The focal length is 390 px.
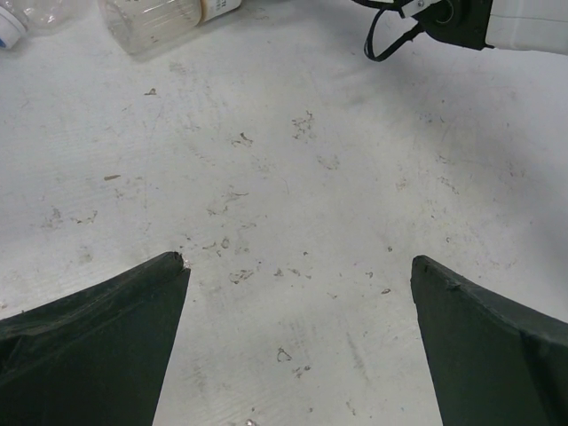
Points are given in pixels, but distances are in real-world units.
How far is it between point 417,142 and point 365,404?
29.2 cm

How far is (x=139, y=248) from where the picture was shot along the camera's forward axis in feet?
1.081

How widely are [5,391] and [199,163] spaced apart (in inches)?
12.24

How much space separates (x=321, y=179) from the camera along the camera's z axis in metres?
0.397

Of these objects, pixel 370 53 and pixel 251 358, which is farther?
pixel 370 53

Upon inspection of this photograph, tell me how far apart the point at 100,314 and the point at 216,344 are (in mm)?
248

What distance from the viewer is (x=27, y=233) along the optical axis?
310mm

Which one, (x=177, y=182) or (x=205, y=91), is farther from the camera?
(x=205, y=91)

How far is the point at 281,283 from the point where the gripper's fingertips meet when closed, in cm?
21.0

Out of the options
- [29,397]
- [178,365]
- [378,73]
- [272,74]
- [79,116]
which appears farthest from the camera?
[378,73]

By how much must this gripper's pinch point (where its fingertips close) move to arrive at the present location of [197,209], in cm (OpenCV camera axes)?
(-8.2, -2.2, 20.3)

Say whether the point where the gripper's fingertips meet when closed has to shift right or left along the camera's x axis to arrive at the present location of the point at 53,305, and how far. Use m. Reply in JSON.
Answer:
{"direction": "left", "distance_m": 0.060}

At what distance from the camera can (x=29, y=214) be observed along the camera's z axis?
31.4 centimetres

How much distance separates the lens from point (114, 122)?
0.353 metres

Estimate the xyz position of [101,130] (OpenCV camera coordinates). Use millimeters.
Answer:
(-160, -73, 348)

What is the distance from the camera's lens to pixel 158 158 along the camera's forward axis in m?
0.356

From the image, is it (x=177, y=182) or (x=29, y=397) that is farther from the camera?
(x=177, y=182)

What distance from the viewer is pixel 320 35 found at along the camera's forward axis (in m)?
0.451

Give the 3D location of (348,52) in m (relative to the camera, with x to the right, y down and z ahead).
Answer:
(0.078, -0.192, 0.456)

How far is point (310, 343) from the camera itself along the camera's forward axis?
346mm

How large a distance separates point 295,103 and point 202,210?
0.157 m

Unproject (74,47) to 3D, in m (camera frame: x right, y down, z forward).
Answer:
(-0.191, -0.151, 0.363)

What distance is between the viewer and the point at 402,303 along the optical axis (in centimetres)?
38.3

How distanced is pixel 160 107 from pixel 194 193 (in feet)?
0.295

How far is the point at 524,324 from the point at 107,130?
0.356 m

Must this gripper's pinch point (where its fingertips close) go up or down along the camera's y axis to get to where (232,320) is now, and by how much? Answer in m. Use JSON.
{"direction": "down", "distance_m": 0.074}

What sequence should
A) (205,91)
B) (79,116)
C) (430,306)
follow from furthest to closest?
1. (205,91)
2. (79,116)
3. (430,306)
